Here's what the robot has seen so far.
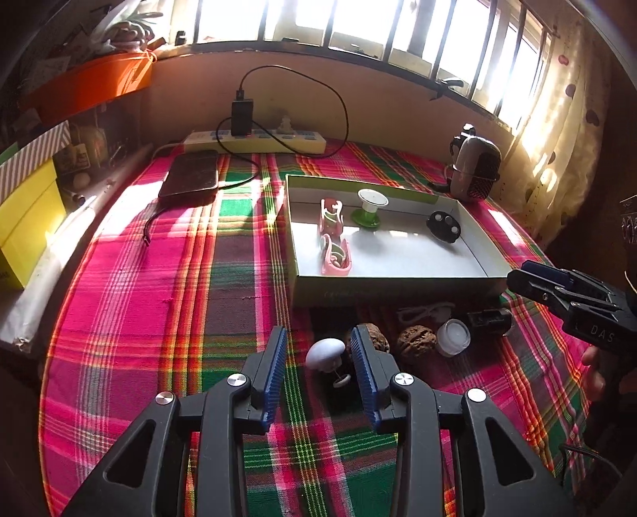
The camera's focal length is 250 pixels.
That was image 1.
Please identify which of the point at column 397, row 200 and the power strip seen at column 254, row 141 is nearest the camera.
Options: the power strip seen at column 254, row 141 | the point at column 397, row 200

the point at column 397, row 200

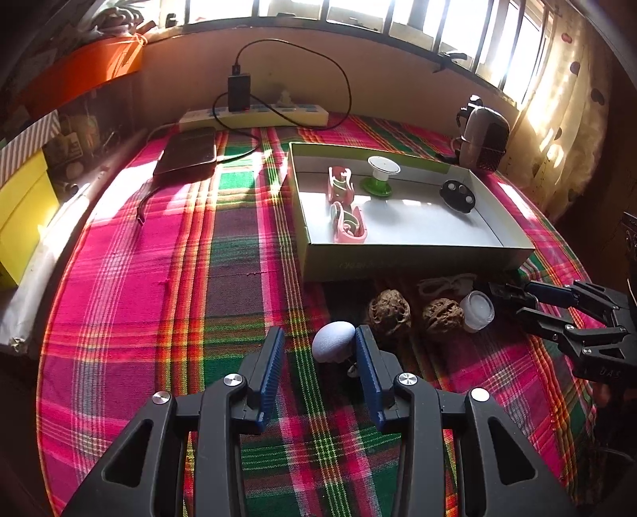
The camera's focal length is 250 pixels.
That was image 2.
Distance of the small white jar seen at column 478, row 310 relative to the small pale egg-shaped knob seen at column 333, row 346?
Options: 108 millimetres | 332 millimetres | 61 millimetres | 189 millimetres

108 millimetres

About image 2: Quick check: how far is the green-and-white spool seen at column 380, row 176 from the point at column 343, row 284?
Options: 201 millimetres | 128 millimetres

128 millimetres

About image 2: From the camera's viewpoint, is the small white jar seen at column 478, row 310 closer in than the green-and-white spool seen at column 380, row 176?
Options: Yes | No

Yes

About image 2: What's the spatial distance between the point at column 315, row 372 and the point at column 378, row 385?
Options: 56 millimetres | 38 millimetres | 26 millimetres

56 millimetres

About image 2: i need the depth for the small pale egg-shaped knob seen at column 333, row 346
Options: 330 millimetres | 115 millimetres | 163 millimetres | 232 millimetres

115 millimetres

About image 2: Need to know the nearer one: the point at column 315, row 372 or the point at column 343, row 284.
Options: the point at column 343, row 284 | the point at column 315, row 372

the point at column 315, row 372

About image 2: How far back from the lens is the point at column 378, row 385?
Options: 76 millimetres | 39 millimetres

76 millimetres

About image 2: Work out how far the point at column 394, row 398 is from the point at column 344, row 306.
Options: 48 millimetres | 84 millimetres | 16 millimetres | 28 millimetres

84 millimetres

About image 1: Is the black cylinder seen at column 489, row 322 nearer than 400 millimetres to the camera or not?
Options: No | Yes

Yes

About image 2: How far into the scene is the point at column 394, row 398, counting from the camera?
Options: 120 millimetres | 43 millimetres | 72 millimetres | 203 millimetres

72 millimetres

